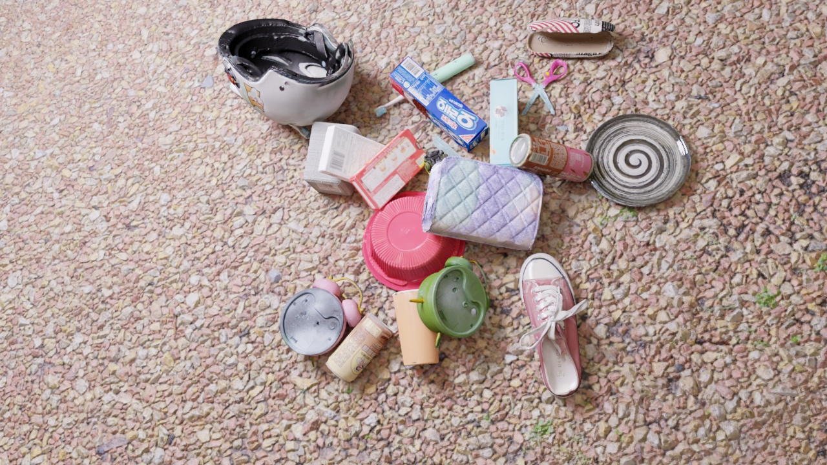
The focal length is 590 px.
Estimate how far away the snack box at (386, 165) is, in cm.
107.7
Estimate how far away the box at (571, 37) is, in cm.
113.3
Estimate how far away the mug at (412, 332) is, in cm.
100.6
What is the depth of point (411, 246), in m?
1.026
